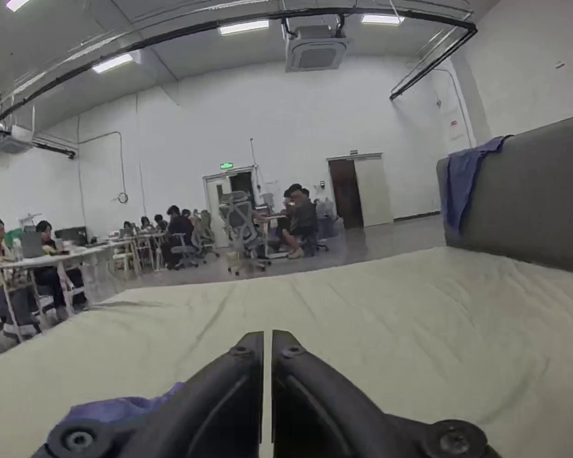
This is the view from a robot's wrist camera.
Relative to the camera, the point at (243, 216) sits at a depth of 156.9 in.
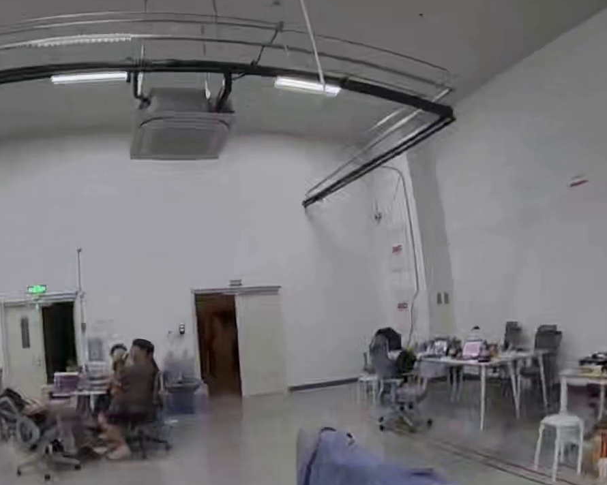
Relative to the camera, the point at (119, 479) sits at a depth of 106.5 in.
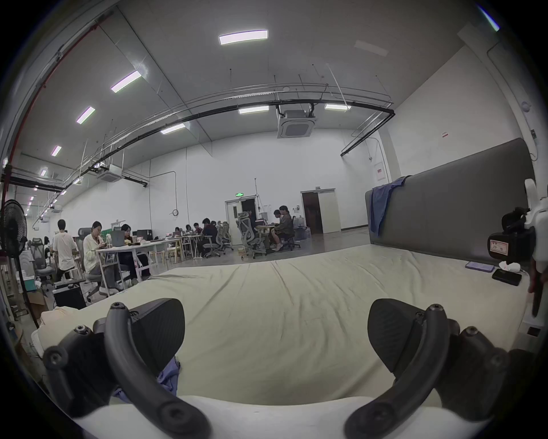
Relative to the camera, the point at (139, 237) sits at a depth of 74.3 in.
